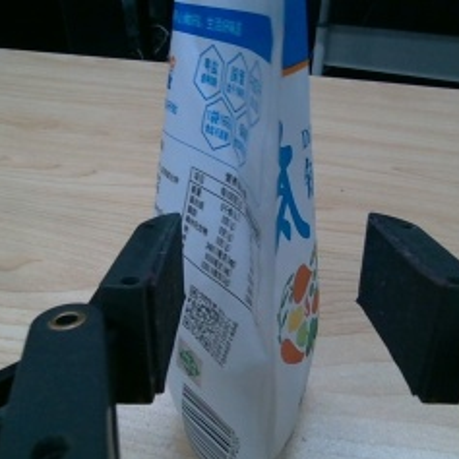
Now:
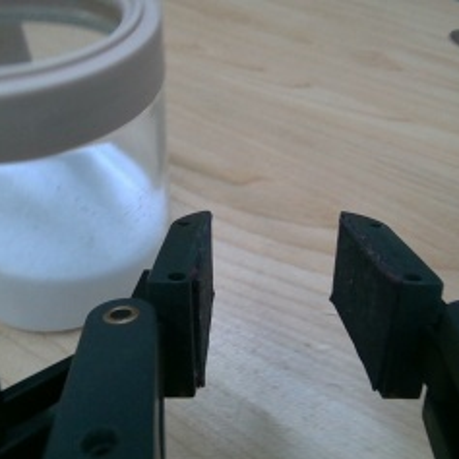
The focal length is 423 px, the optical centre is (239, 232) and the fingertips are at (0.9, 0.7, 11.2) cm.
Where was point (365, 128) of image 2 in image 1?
[134, 198]
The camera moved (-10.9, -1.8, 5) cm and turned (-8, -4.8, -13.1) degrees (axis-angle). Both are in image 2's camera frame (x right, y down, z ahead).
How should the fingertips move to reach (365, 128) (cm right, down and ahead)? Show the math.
Same point in image 1: (134, 198)
Lens distortion: small
Without the rotation = (134, 198) rotated by (8, 4.8, 13.1) degrees = (186, 120)
Shift in x = 186 - 365 = -179 px
Pixels from centre = 186 - 239 = -53 px
Depth = (focal length · move right - pixels from centre · move ahead) / shift = (423 · (-10.9) - (-53) · 5) / (-179) = (-4610.7 - (-265)) / (-179) = -4345.7 / (-179) = 24.3 cm
Right of the camera = (x - centre x) · depth / focal length = (365 - 239) · 24.3 / 423 = 7.2 cm
Down from the camera = (y - centre y) · depth / focal length = (128 - 232) · 24.3 / 423 = -6.0 cm
Offset = (right, down, depth) - fingertips = (7.2, -6.0, 24.3) - (0.9, 0.7, 11.2) = (6.3, -6.7, 13.1) cm
Would closing now pinch that exact spot? no
